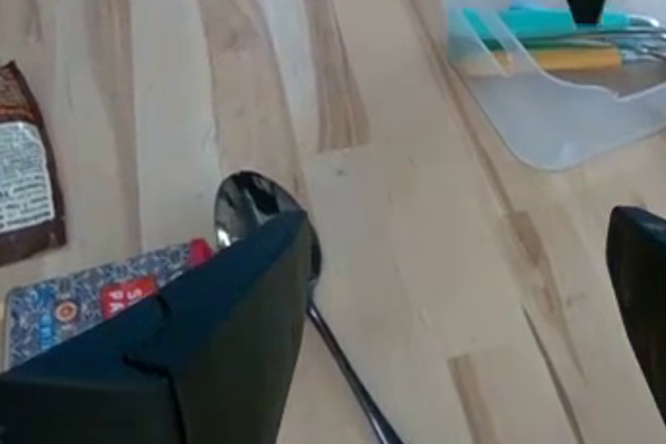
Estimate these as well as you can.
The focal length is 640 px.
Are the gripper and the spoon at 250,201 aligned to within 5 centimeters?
Nope.
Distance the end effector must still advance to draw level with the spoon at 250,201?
Looks like 17.8 centimeters.
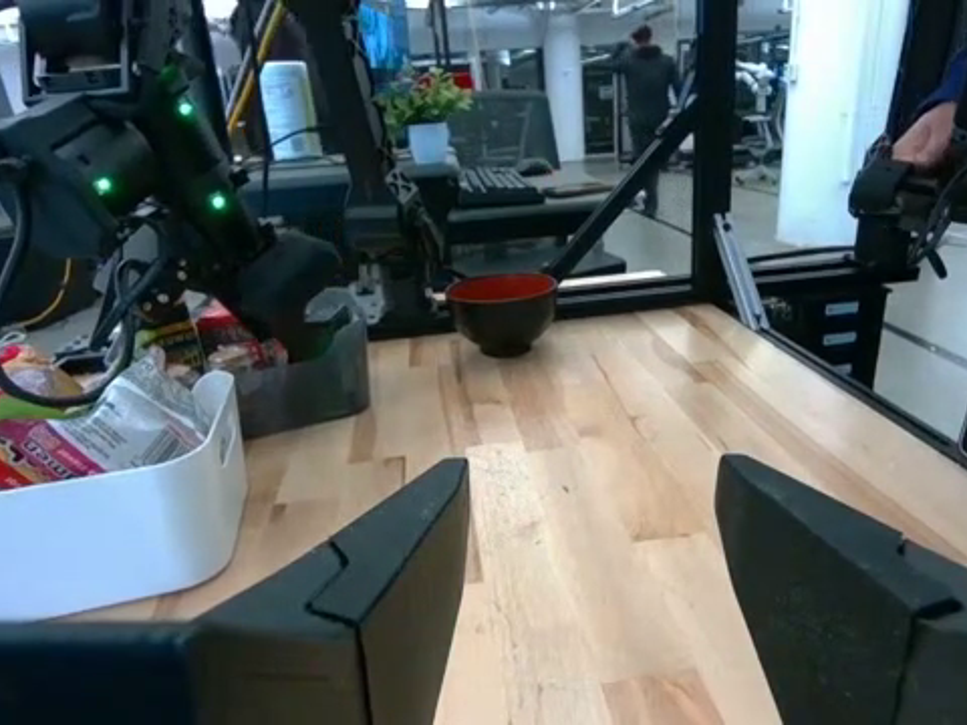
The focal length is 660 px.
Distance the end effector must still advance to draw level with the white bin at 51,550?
Looks like 18.0 centimeters.
